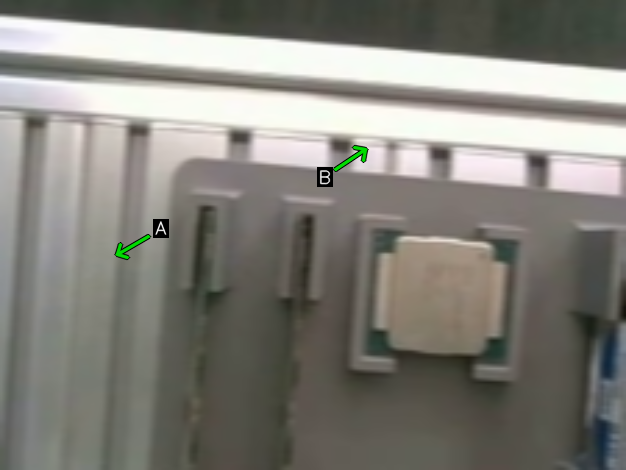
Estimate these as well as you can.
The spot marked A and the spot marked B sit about 106 mm from each other.
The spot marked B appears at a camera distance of 358 mm.
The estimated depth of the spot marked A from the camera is 357 mm.
